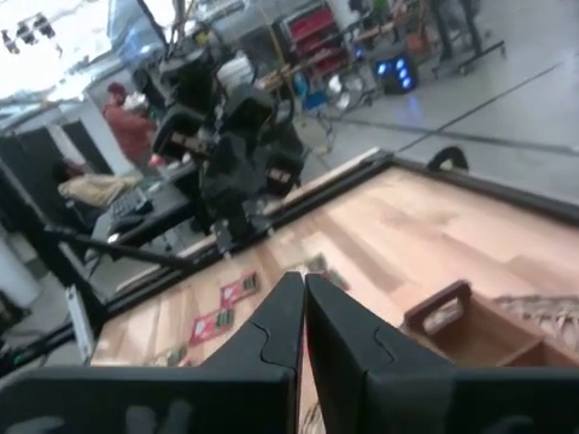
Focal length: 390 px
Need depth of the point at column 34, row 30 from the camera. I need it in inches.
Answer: 139.4 in, roughly.
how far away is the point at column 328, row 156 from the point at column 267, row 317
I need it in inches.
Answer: 158.9 in or so.
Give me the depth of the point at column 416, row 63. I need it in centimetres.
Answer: 475.4 cm.
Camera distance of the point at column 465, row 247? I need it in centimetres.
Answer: It's about 53.5 cm away.
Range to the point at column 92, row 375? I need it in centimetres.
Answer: The depth is 3.4 cm.
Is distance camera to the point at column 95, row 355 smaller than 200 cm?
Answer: Yes
